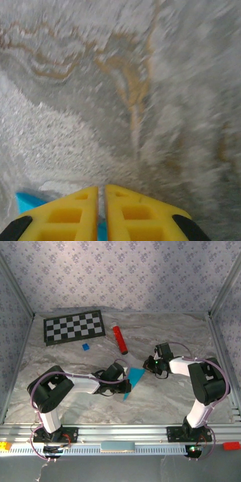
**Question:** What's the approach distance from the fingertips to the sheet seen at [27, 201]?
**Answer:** 2.6 cm

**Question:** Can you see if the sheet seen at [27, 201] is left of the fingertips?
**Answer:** Yes

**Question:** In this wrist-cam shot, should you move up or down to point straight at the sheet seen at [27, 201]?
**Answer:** Down

